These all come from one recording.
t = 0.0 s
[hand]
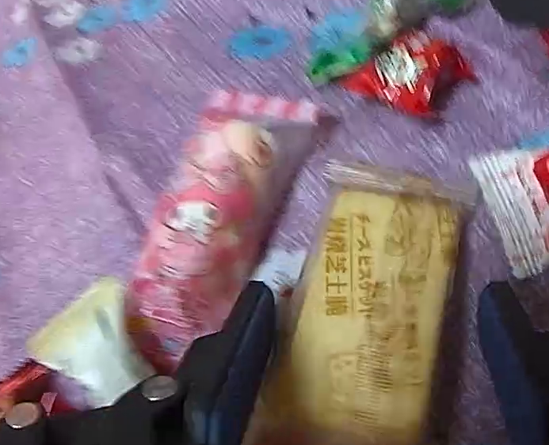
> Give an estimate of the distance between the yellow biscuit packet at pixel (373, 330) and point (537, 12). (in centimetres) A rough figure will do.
8 cm.
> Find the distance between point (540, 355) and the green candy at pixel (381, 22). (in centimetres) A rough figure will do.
12 cm.
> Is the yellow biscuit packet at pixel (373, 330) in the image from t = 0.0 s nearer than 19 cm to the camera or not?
Yes.
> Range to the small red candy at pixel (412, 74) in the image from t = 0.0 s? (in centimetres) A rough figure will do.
14 cm.
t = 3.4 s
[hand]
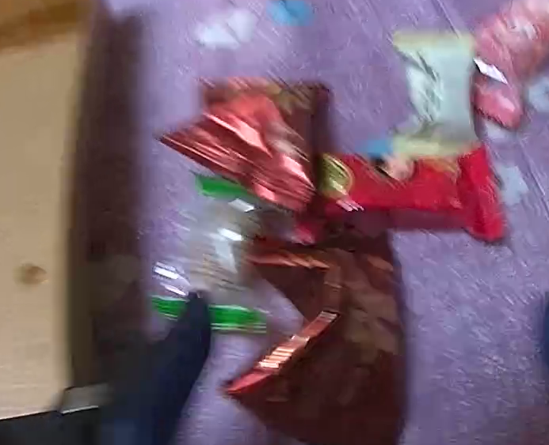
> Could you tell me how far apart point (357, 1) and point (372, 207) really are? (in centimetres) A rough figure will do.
12 cm.
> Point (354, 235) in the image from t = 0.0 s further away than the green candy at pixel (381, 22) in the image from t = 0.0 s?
No.
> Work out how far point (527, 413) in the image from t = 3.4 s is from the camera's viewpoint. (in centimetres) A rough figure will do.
13 cm.
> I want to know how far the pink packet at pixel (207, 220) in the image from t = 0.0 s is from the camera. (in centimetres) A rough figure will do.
13 cm.
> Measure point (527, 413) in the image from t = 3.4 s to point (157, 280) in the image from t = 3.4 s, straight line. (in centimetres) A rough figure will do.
12 cm.
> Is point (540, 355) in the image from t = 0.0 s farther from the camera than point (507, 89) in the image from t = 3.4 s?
No.
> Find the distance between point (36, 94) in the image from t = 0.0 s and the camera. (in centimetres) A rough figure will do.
20 cm.
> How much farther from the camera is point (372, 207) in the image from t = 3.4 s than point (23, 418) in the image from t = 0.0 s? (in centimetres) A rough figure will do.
7 cm.
